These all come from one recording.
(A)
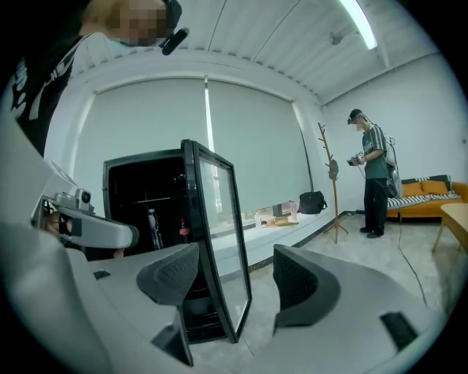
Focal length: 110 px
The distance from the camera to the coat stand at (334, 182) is one hundred twenty-six centimetres.
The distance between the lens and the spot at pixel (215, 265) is thirty-three centimetres.
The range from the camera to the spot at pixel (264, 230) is one hundred twenty-three centimetres.
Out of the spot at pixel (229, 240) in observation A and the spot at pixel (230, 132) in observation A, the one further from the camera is the spot at pixel (230, 132) in observation A.
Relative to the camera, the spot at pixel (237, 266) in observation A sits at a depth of fifty-eight centimetres.
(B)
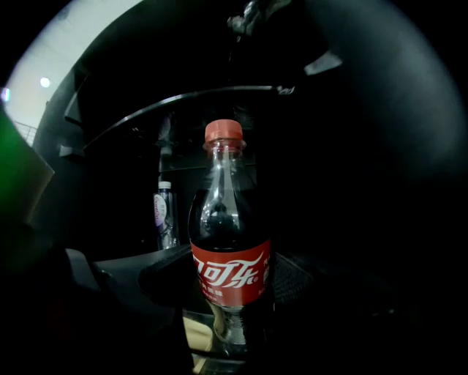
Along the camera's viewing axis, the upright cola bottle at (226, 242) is six centimetres out.
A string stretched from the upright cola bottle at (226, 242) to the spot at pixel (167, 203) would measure twenty-six centimetres.
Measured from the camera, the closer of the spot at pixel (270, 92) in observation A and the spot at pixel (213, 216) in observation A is the spot at pixel (213, 216) in observation A.
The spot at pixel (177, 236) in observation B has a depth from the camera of twenty-eight centimetres.
